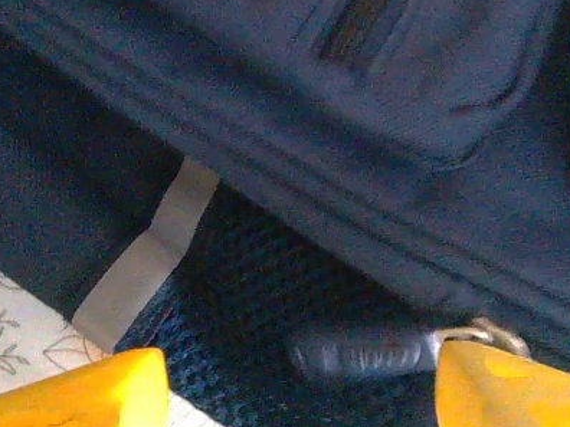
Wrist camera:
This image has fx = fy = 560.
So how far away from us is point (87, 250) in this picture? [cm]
15.4
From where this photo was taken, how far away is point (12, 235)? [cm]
15.1
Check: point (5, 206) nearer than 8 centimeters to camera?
No
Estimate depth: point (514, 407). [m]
0.070
